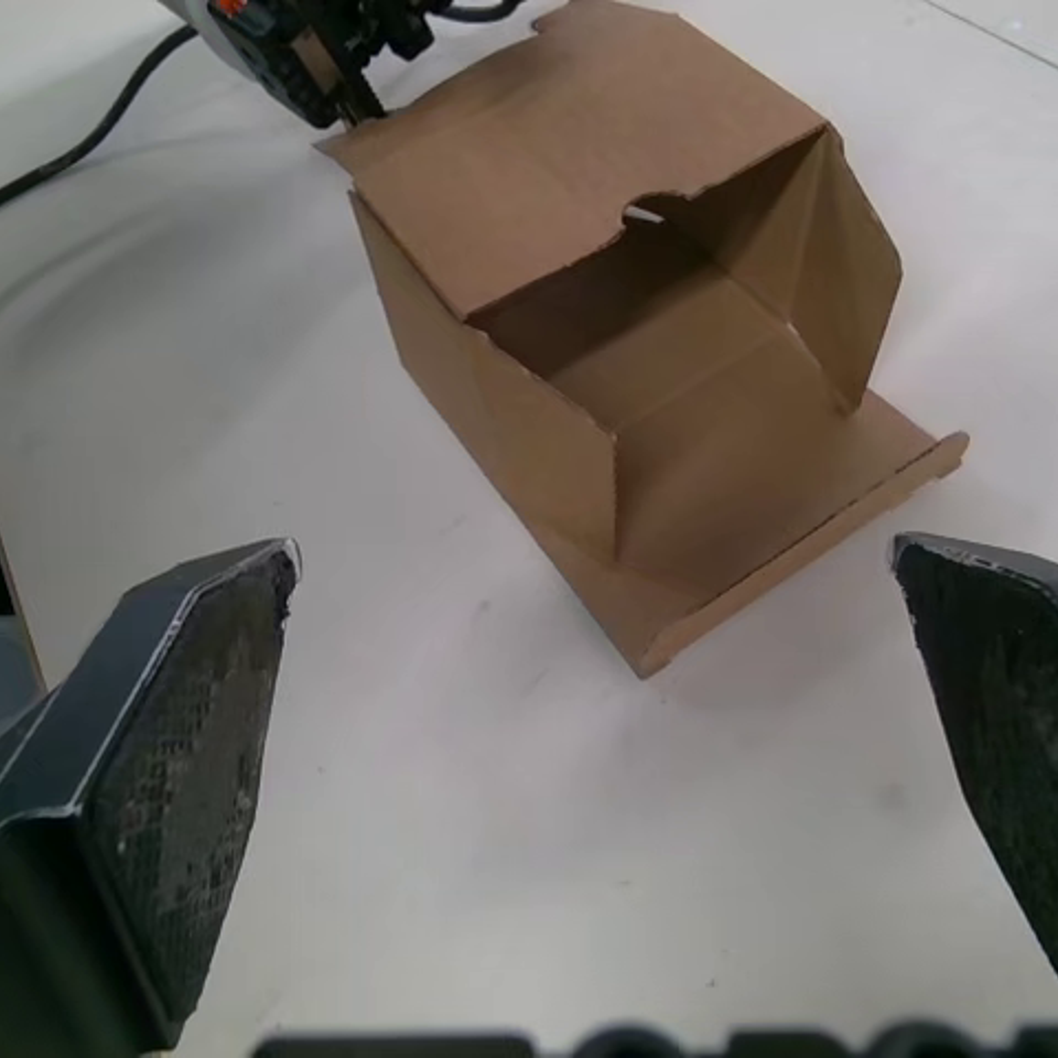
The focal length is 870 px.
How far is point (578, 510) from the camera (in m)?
0.218
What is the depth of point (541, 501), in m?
0.232
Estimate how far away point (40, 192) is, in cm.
36.9
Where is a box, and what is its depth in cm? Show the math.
Position in the image: (717, 413)
Edge pixels: (490, 58), (825, 550)
Size in the image = √((825 − 490)² + (550 − 58)²) = 595 px
Real size ≈ 16.3 cm
Distance = focal length × real size / size in the image = 870 × 16.3 / 595 = 23.8 cm
